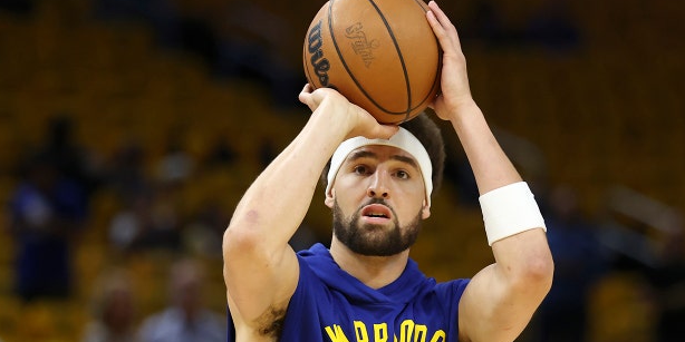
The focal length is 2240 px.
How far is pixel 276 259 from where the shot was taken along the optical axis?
22.1ft

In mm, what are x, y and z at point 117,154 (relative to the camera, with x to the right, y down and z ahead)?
(-2013, -150, 20035)

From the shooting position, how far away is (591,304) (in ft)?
67.0

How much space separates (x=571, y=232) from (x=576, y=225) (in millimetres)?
324

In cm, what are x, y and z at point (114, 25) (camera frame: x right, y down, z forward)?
(-281, -180, 2752)

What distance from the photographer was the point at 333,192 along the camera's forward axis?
25.5 ft

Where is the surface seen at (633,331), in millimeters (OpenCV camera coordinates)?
(2625, 1451, 20198)

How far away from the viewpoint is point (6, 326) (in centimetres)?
1693

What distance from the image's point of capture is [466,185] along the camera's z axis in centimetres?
2465

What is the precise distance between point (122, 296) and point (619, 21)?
2017cm

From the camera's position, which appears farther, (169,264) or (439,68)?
(169,264)

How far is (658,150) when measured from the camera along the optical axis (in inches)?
1063

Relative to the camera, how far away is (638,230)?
24.7 m

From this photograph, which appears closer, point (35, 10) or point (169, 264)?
point (169, 264)

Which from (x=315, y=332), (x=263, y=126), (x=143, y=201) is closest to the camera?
(x=315, y=332)

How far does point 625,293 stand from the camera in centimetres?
2120

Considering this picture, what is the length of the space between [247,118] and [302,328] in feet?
58.8

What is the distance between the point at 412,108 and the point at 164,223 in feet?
35.9

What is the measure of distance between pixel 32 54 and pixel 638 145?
7.48 m

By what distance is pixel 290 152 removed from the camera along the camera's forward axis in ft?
22.7

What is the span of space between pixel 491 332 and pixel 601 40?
24469mm

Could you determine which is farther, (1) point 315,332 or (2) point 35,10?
(2) point 35,10

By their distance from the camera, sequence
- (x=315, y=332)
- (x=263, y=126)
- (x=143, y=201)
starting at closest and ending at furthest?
(x=315, y=332), (x=143, y=201), (x=263, y=126)
